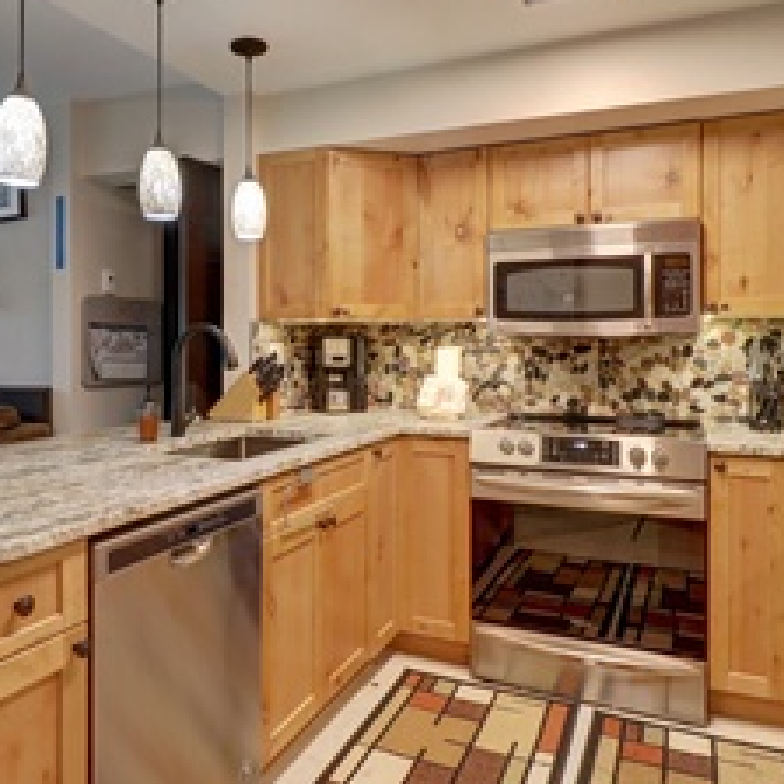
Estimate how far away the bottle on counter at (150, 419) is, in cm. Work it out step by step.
Edge pixels: (151, 395), (148, 443)
Actual span ≈ 16.1 cm
Span in the image = √((151 - 148)² + (443 - 395)²) = 48 px
Focal length ≈ 730 px
Distance = focal length × actual span / span in the image = 730 × 16.1 / 48 = 244.9 cm
